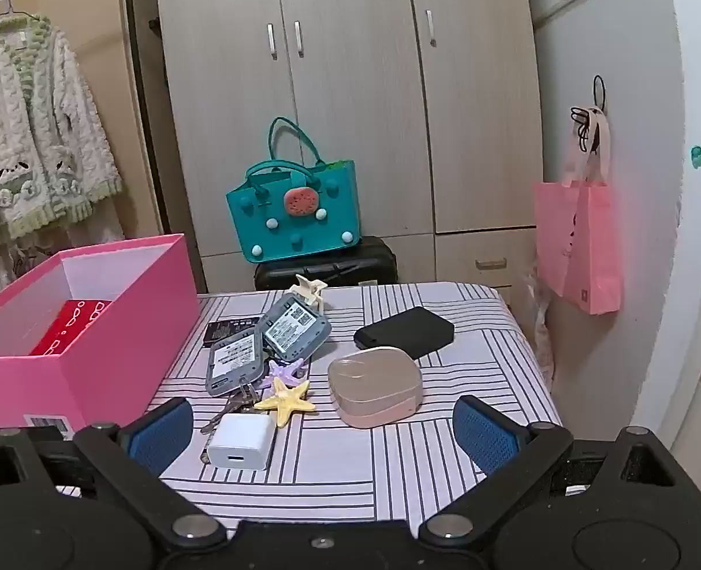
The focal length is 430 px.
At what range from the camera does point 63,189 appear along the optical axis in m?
1.02

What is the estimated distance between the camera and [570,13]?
828 mm

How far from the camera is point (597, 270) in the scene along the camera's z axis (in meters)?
0.76

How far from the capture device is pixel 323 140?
3.739 ft

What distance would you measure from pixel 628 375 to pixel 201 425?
0.81 m

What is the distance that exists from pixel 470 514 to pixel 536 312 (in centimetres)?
122.5

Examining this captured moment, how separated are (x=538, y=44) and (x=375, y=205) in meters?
0.74

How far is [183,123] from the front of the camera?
110.3 centimetres

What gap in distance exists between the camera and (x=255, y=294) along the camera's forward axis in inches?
22.87

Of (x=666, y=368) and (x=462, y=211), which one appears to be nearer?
(x=666, y=368)

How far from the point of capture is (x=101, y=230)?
49.20 inches

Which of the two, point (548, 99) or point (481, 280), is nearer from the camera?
point (548, 99)

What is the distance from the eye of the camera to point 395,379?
336 mm

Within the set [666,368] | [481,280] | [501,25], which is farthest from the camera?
[481,280]

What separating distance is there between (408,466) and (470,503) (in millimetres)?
242

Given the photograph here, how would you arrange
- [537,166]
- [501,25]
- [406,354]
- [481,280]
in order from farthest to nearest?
[481,280], [537,166], [501,25], [406,354]

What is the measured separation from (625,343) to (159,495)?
93.1 cm

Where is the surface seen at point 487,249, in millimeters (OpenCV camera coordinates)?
(419, -110, 1269)

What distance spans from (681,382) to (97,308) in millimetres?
1027

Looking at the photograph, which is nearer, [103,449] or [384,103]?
[103,449]

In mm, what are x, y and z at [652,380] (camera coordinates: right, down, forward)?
(586, 173, 665)

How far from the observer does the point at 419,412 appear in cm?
33.8

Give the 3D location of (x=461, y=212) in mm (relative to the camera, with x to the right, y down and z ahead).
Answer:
(325, -214, 1223)
